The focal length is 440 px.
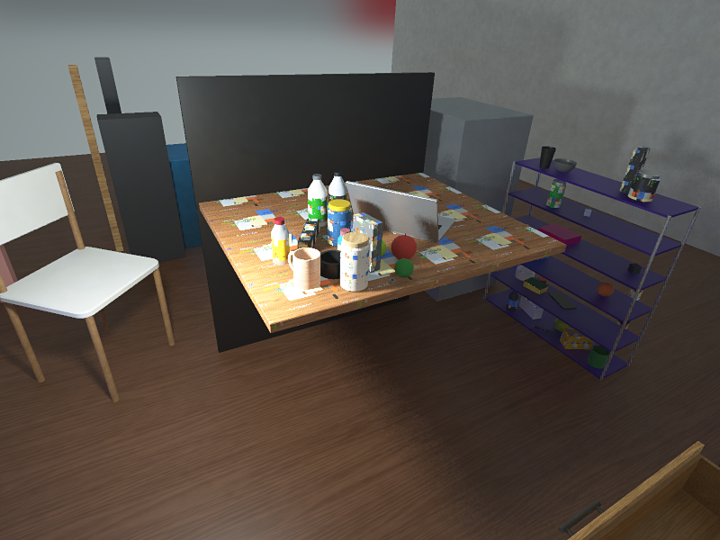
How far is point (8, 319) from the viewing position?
228.0cm

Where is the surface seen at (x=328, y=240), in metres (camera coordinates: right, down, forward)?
(-0.103, -0.097, 1.461)

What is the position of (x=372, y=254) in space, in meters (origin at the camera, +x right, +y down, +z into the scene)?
(0.036, -0.046, 1.290)

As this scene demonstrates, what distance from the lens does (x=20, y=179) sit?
1684 mm

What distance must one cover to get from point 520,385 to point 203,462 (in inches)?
54.01

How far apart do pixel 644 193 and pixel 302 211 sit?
1.35 metres

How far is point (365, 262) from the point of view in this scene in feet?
3.90

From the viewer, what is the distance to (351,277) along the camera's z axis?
3.935 feet

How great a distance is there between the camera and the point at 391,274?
1.32m

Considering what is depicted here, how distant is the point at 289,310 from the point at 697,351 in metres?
2.26

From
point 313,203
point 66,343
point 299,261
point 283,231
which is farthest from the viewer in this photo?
point 66,343

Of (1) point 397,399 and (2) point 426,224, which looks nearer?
(2) point 426,224

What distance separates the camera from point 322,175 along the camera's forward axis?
76.75 inches

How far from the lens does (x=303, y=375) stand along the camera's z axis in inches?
79.12

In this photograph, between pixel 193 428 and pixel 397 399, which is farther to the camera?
pixel 397 399

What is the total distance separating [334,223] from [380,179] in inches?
29.51

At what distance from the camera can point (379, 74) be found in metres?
1.86

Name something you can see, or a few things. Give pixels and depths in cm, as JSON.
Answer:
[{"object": "bottle", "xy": [280, 242], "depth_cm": 130.4}, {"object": "jar", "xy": [337, 220], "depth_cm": 140.5}]
